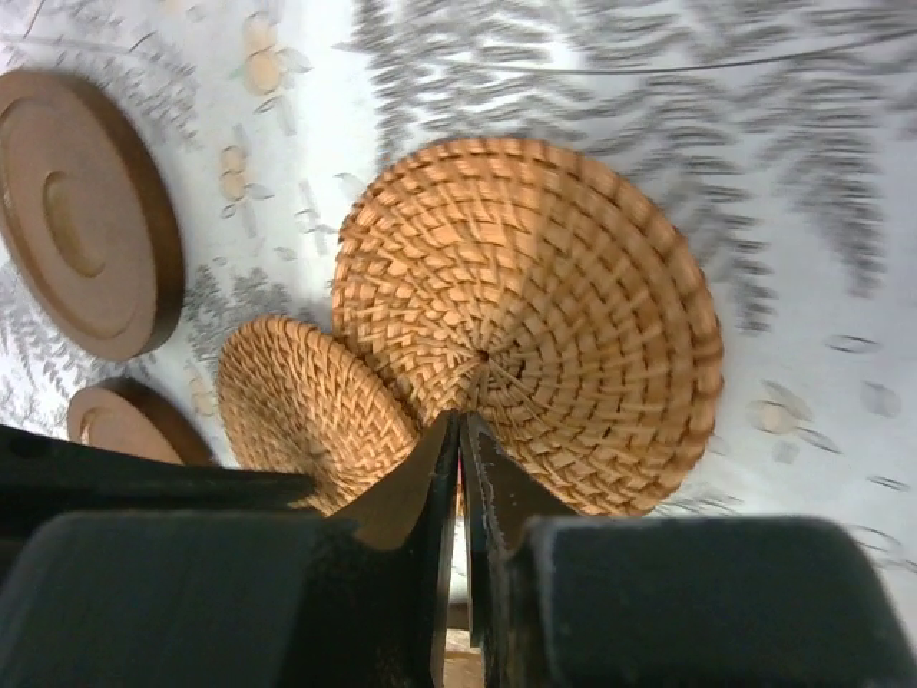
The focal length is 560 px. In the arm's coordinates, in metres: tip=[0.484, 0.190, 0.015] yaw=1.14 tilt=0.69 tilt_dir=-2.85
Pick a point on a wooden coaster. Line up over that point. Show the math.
Wooden coaster: pixel (88, 221)
Spot straight below the gripper: (476, 407)
Gap right in the image: about -0.161 m
Gap up in the image: about 0.042 m
Image right, in the arm's axes = (cos(yaw), sin(yaw)) = (cos(1.14), sin(1.14)) = (0.418, 0.909)
Image up, in the arm's axes = (-sin(yaw), cos(yaw)) = (-0.909, 0.418)
Move = gap right * image right + gap up * image up = -0.161 * (0.418, 0.909) + 0.042 * (-0.909, 0.418) = (-0.105, -0.129) m
Target = tip + move = (0.484, 0.190) + (-0.105, -0.129) = (0.379, 0.061) m
Distance to move = sqrt((-0.105)^2 + (-0.129)^2) = 0.166 m
Lined up already (within 0.02 m)? 0.166 >= 0.02, so no
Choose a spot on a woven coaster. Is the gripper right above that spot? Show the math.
Woven coaster: pixel (513, 285)
Spot straight below the gripper: (476, 407)
Gap right in the image: about 0.012 m
Gap up in the image: about 0.038 m
Image right, in the arm's axes = (cos(yaw), sin(yaw)) = (cos(1.14), sin(1.14)) = (0.418, 0.909)
Image up, in the arm's axes = (-sin(yaw), cos(yaw)) = (-0.909, 0.418)
Move = gap right * image right + gap up * image up = 0.012 * (0.418, 0.909) + 0.038 * (-0.909, 0.418) = (-0.030, 0.027) m
Target = tip + move = (0.484, 0.190) + (-0.030, 0.027) = (0.454, 0.217) m
Distance to move = sqrt((-0.030)^2 + 0.027^2) = 0.040 m
Lined up (within 0.02 m)? 0.040 >= 0.02, so no
